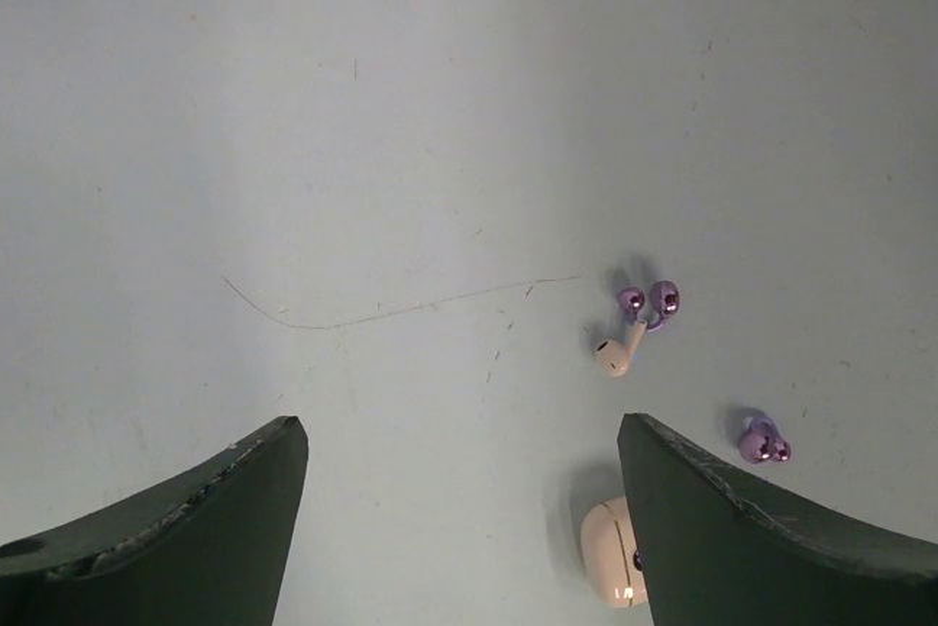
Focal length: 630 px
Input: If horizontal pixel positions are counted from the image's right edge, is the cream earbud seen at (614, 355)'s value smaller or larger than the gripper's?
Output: Smaller
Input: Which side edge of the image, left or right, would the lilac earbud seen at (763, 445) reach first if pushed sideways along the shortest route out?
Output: Right
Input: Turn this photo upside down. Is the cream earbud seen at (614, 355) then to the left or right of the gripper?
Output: Left
